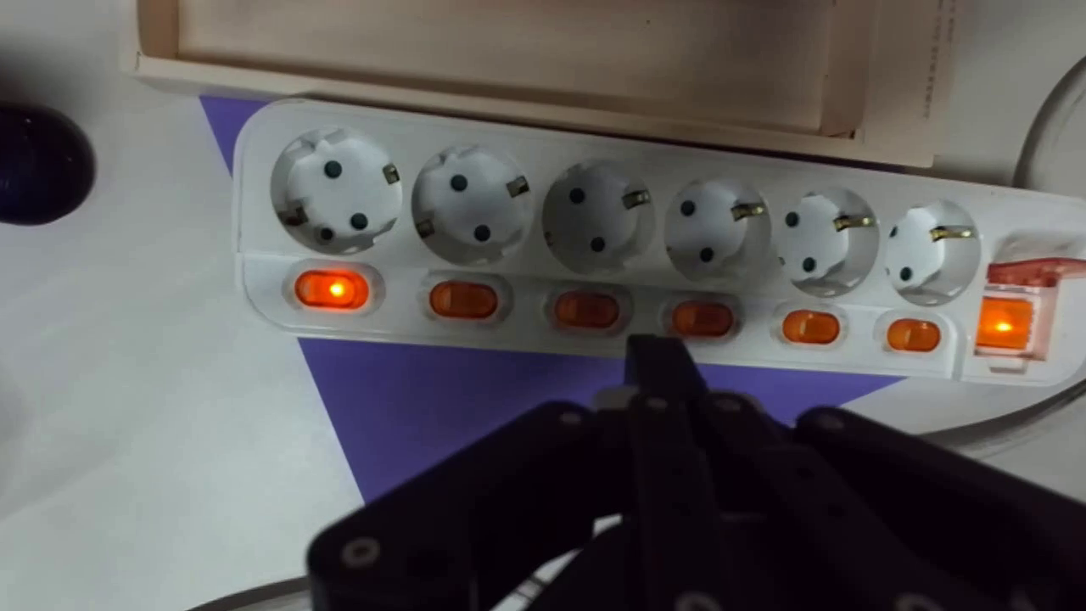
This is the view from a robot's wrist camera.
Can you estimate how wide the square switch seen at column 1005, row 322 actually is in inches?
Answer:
0.8 in
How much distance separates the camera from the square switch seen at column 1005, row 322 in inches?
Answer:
9.5 in
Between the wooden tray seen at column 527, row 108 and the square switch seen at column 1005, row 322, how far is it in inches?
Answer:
7.9 in
